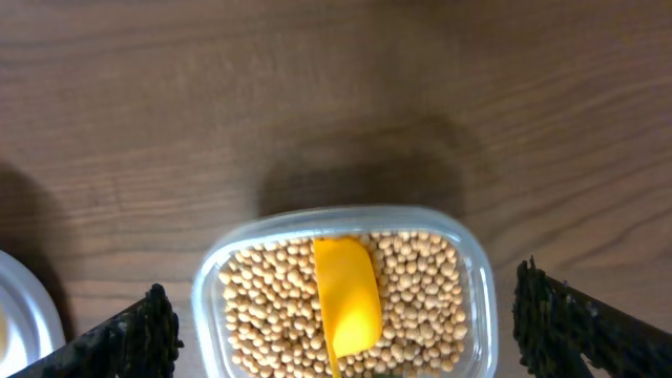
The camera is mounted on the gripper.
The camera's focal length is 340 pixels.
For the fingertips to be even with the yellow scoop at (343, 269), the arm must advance 8 centimetres.
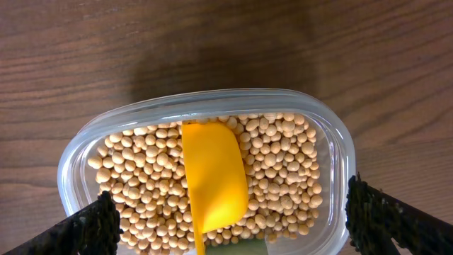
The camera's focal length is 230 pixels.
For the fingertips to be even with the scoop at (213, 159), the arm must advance 4 centimetres.
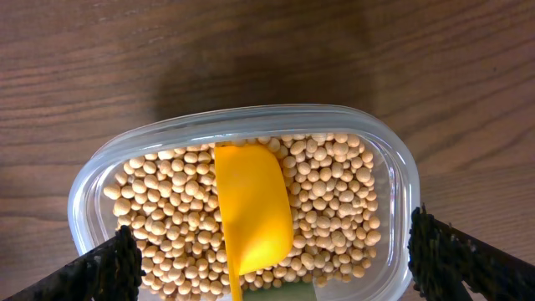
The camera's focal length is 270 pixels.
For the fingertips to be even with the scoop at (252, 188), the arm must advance 4 centimetres.
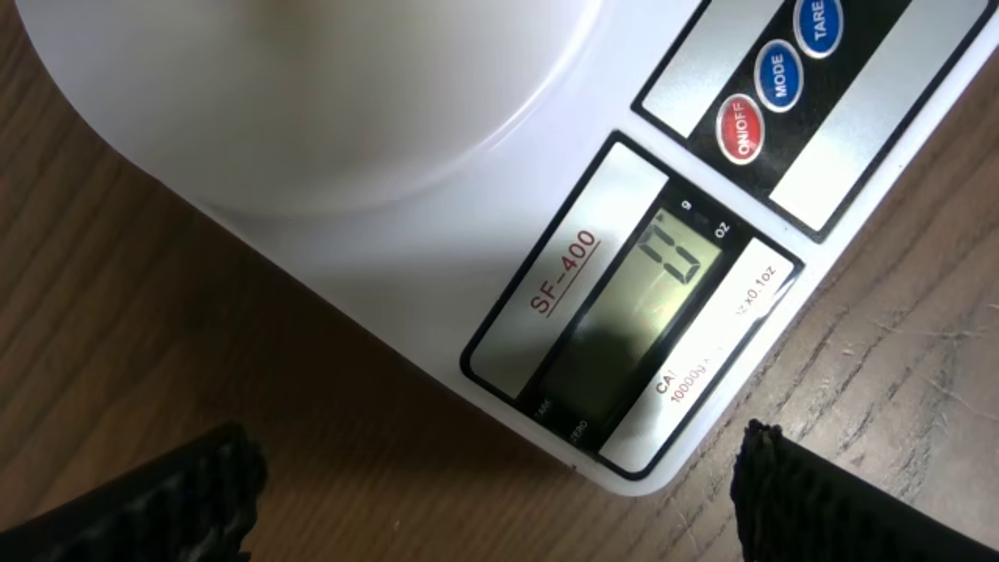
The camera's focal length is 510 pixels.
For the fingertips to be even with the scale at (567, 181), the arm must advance 5 centimetres.
